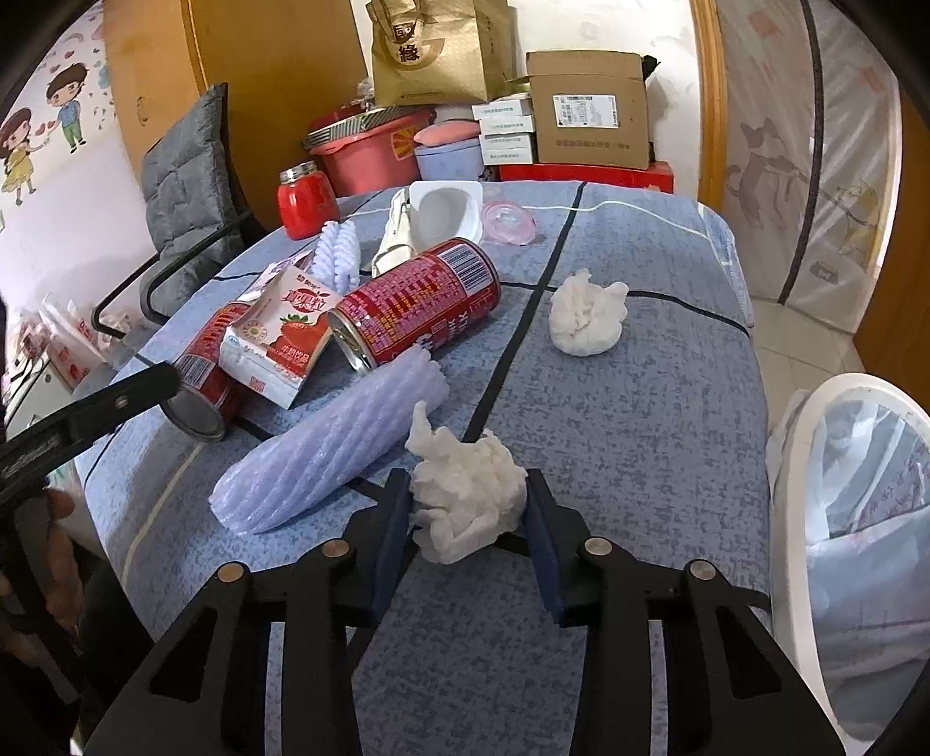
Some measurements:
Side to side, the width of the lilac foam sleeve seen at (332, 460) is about 32 millimetres.
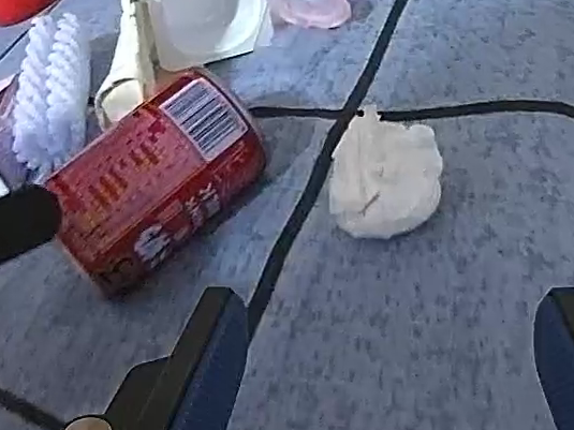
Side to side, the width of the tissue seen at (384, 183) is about 37 millimetres.
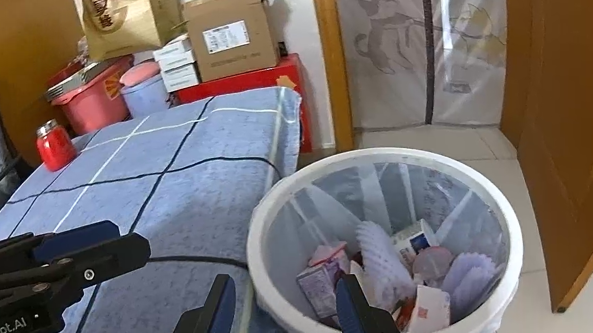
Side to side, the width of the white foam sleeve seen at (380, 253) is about 39 millimetres.
